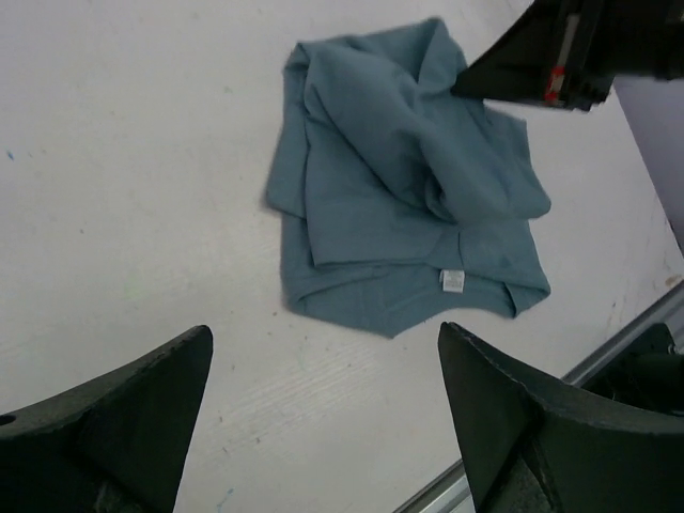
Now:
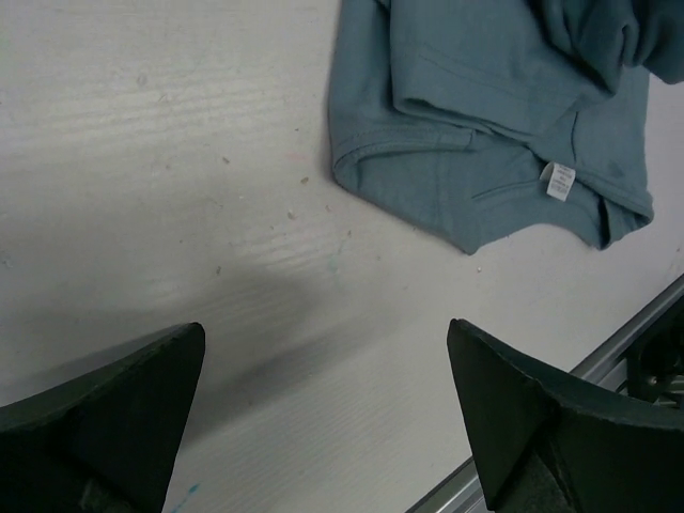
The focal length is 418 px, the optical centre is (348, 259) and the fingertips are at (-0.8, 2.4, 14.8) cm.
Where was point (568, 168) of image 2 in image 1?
[457, 271]
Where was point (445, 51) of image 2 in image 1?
[340, 232]
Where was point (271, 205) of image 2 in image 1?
[257, 330]
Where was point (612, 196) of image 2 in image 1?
[507, 280]
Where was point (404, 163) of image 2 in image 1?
[333, 293]
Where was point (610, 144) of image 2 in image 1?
[497, 246]
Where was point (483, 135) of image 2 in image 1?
[384, 266]
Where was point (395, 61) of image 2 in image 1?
[312, 245]
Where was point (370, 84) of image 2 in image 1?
[301, 259]
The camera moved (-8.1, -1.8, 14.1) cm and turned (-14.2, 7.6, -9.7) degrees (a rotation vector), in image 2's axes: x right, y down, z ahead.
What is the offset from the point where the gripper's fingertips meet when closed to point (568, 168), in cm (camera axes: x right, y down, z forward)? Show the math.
Same point in image 1: (457, 271)
Lens distortion: small
With the camera's turn undone = (457, 271) rotated by (14.2, -7.6, 9.7) degrees = (406, 181)
Parallax in x = 406 - 568 = -162 px
Pixels from centre = 406 - 348 = 58 px
Depth = (focal length * move right - pixels from centre * move ahead) / parallax = (418 * (-8.1) - 58 * 14.1) / (-162) = (-3385.8 - 817.8) / (-162) = -4203.6 / (-162) = 25.9 cm
Right of the camera ≈ 13.7 cm
Down from the camera ≈ -5.8 cm
Offset = (right, down, depth) - fingertips = (13.7, -5.8, 25.9) - (-0.8, 2.4, 14.8) = (14.5, -8.2, 11.1) cm
Is that point where the fingertips would close? no
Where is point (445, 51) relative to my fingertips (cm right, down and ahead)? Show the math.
Same point in image 1: (340, 232)
Lens distortion: small
With the camera's turn undone = (340, 232) rotated by (14.2, -7.6, 9.7) degrees = (296, 118)
Parallax in x = 296 - 445 = -149 px
Pixels from centre = 296 - 348 = -52 px
Depth = (focal length * move right - pixels from centre * move ahead) / parallax = (418 * (-8.1) - (-52) * 14.1) / (-149) = (-3385.8 - (-733.2)) / (-149) = -2652.6 / (-149) = 17.8 cm
Right of the camera = (x - centre x) * depth / focal length = (445 - 348) * 17.8 / 418 = 4.1 cm
Down from the camera = (y - centre y) * depth / focal length = (51 - 259) * 17.8 / 418 = -8.9 cm
Offset = (right, down, depth) - fingertips = (4.1, -8.9, 17.8) - (-0.8, 2.4, 14.8) = (4.9, -11.3, 3.0) cm
Is that point where the fingertips would close? no
